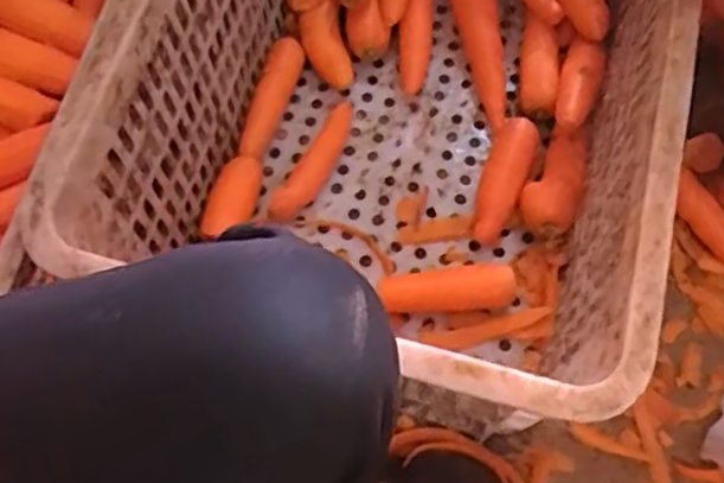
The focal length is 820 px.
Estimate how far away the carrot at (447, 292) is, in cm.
69.4
